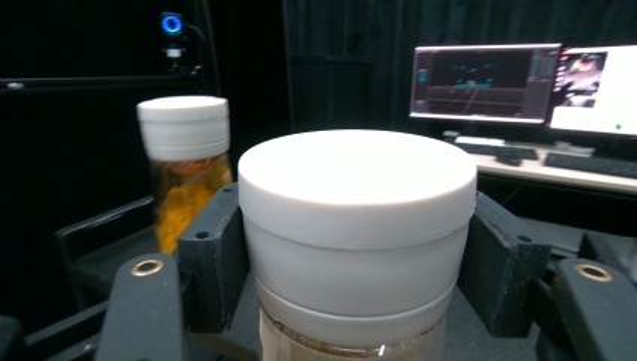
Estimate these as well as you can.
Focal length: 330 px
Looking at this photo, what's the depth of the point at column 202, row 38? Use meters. Somewhere near 1.293 meters.
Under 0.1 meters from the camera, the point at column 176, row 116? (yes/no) no
